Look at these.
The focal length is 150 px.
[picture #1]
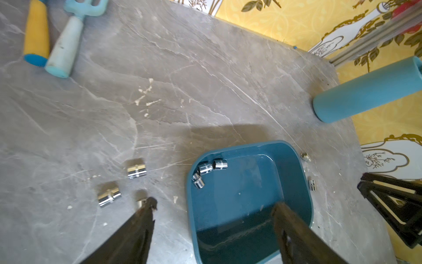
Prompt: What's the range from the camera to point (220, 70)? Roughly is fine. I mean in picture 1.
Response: About 369 mm

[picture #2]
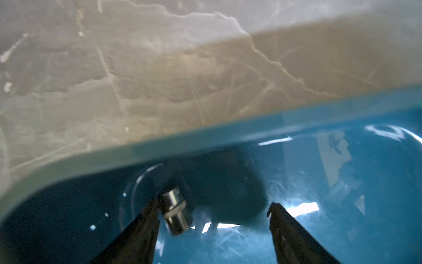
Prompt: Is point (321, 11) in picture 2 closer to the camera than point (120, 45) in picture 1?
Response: Yes

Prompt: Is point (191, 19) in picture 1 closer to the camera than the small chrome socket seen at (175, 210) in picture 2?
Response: No

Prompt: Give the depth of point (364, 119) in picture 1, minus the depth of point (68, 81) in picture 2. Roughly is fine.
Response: 444 mm

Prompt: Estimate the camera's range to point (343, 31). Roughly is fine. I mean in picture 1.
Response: About 541 mm

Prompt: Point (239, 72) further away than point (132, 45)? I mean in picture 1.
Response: Yes

